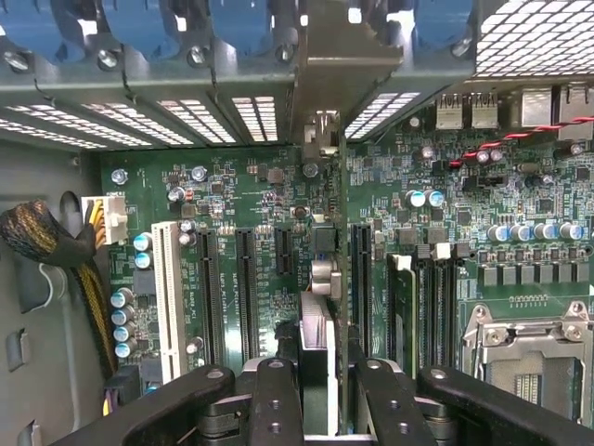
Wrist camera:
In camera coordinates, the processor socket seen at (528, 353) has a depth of 8.0 in.
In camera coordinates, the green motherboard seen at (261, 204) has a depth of 7.7 in.
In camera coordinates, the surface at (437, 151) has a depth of 7.6 in.
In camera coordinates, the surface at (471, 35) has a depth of 3.2 in.
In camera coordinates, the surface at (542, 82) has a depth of 6.3 in.
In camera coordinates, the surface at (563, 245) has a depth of 7.9 in.
